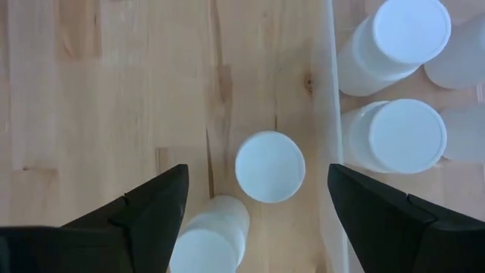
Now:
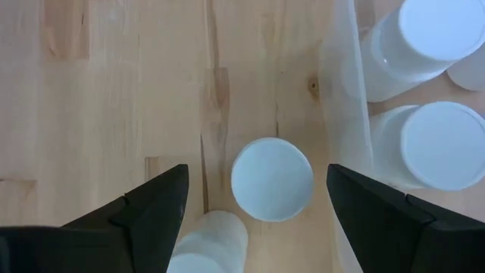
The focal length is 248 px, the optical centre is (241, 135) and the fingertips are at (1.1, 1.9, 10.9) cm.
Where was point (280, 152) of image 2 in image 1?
[276, 145]
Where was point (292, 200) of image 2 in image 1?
[287, 184]
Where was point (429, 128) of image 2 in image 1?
[394, 122]
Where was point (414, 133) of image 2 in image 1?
[381, 127]
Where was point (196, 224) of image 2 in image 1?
[204, 207]
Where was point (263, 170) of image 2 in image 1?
[263, 159]
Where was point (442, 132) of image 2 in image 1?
[405, 126]
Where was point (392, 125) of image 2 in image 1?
[365, 119]
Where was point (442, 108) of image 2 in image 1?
[405, 105]
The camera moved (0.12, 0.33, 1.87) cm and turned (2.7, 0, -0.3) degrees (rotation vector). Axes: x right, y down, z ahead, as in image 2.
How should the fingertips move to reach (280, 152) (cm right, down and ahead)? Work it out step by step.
Same point in image 1: (276, 145)
Lens distortion: small
Corrected for the turn = (276, 145) rotated by (-2.7, 0, 0.3) degrees = (276, 157)
Disparity in y = 157 - 152 = 5 px, too small to triangulate
Depth: about 10.6 cm
Right of the camera = (x - centre x) * depth / focal length = (280 - 241) * 10.6 / 248 = 1.7 cm
Down from the camera = (y - centre y) * depth / focal length = (152 - 135) * 10.6 / 248 = 0.7 cm
From the fingertips = (right, down, depth) - fingertips = (1.7, 0.7, 10.6) - (1.1, 1.9, 10.9) = (0.6, -1.2, -0.3) cm
Between the fingers? maybe
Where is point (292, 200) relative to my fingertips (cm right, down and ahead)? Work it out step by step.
Same point in image 1: (287, 184)
Lens distortion: small
Corrected for the turn = (287, 184) rotated by (-2.7, 0, 0.3) degrees = (287, 197)
Disparity in x = 287 - 292 = -5 px, too small to triangulate
Depth: about 10.4 cm
Right of the camera = (x - centre x) * depth / focal length = (292 - 241) * 10.4 / 248 = 2.1 cm
Down from the camera = (y - centre y) * depth / focal length = (200 - 135) * 10.4 / 248 = 2.7 cm
From the fingertips = (right, down, depth) - fingertips = (2.1, 2.7, 10.4) - (1.1, 1.9, 10.9) = (1.0, 0.8, -0.5) cm
Between the fingers? yes
